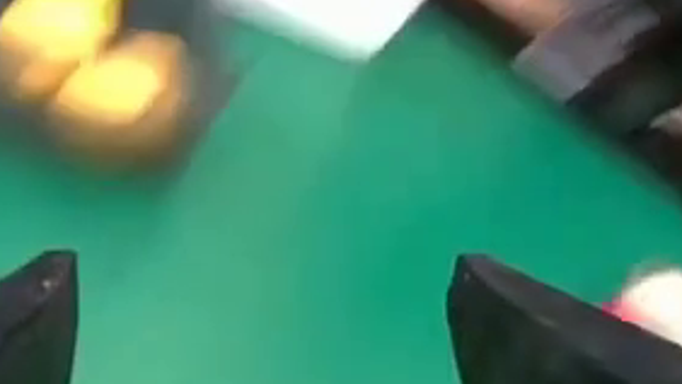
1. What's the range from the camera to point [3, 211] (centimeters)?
around 34.9 centimeters
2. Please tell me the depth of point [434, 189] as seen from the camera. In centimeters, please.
around 51.4 centimeters
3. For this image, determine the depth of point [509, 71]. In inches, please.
around 25.3 inches
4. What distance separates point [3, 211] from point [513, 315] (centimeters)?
around 31.2 centimeters
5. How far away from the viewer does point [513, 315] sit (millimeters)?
around 93 millimeters
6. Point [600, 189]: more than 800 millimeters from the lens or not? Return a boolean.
false
